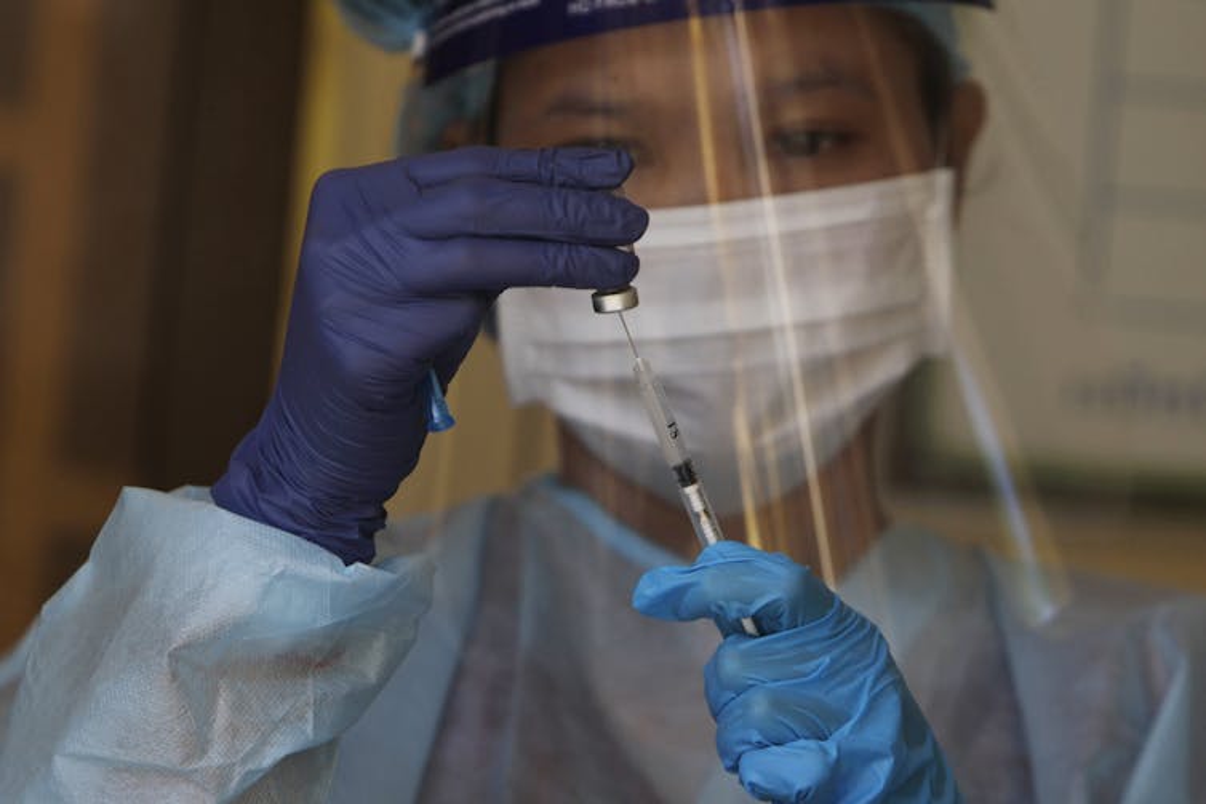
- lens-to-syringe at (666,430) distance: 66 cm
- viewer distance to the white surgical mask at (749,333): 72 cm
- sensor-to-surface at (725,66) distance: 71 cm
- camera depth of the surface at (1163,18): 81 cm
